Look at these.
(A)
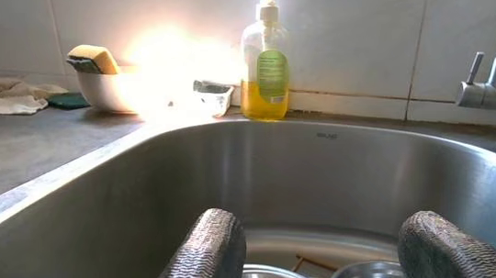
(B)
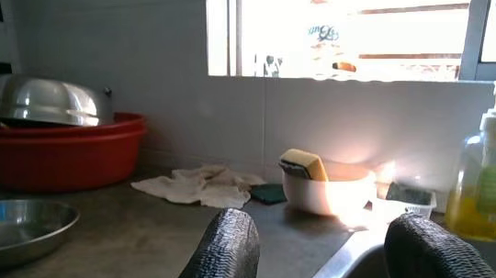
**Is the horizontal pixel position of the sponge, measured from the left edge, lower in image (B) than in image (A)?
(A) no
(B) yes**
(A) no

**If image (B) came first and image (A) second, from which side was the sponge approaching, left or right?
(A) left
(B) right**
(B) right

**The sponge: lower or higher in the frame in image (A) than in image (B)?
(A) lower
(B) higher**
(B) higher

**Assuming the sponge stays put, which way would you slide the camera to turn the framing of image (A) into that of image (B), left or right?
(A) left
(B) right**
(A) left

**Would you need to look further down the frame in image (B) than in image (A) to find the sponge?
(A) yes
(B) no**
(A) yes

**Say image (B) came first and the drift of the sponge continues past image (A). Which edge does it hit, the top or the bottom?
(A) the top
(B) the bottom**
(A) the top

